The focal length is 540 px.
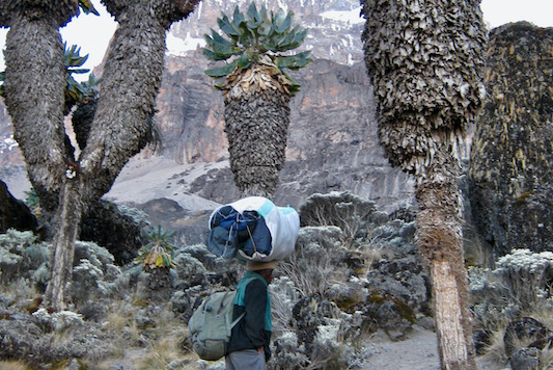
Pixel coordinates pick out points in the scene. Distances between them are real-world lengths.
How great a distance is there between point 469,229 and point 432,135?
7276mm

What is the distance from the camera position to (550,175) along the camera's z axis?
27.6ft

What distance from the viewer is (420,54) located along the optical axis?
484 centimetres

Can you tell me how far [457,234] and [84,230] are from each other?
11.3 meters

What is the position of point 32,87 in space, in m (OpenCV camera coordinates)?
(-4.56, -1.82, 10.18)

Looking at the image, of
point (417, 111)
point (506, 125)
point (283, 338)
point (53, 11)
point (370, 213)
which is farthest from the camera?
point (370, 213)

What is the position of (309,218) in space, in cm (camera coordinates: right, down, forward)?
(94, 95, 1537)

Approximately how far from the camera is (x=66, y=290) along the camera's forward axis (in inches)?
345

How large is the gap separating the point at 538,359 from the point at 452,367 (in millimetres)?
1370

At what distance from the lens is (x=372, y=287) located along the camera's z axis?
9255 mm

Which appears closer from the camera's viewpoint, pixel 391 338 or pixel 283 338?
pixel 283 338

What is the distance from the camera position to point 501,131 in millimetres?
9191

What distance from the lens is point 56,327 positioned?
7589 mm

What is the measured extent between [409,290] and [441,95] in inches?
199

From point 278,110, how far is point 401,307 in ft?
15.3

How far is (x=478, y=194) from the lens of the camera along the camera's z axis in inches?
363

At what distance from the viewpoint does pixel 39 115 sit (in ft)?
32.9

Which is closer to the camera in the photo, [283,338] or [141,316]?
[283,338]

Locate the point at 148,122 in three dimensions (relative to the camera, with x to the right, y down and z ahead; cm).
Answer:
(-253, -125, 1080)

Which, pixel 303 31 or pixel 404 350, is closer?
pixel 404 350

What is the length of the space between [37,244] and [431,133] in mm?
9176

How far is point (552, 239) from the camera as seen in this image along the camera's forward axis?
26.5 ft

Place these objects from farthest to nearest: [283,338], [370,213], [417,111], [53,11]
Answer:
[370,213], [53,11], [283,338], [417,111]
